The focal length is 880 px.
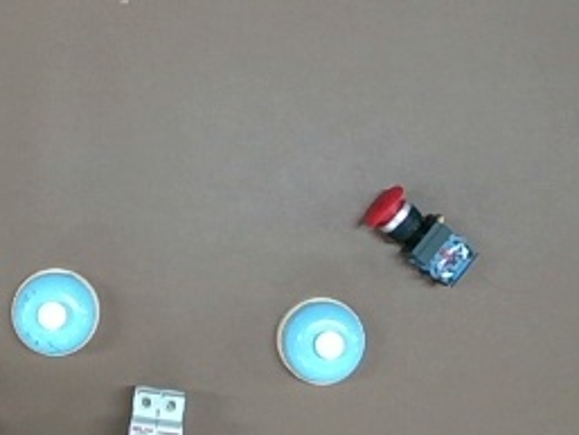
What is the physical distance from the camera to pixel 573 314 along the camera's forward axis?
0.693 meters

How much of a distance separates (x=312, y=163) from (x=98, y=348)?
0.698ft

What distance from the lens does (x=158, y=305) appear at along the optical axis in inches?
25.61

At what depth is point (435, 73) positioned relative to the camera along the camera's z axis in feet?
2.243

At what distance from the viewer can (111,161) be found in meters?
0.648

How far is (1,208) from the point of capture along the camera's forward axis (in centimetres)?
63.5

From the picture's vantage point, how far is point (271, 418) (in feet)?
2.166

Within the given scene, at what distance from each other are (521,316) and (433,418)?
4.00 inches

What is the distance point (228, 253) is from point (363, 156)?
0.415ft

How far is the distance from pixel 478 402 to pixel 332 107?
0.248 m

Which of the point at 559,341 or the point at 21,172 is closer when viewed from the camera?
the point at 21,172

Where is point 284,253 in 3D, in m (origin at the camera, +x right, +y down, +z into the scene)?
(-0.005, 0.027, 0.665)

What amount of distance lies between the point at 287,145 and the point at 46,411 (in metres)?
0.269

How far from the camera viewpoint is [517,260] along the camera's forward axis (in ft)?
2.258

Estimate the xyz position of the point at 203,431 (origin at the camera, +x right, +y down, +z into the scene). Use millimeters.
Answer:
(-65, 159, 653)

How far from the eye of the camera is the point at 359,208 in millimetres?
673

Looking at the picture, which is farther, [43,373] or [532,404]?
[532,404]

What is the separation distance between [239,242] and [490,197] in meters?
0.194

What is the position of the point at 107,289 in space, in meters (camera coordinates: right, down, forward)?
(-0.137, 0.054, 0.645)

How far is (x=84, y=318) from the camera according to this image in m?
0.610
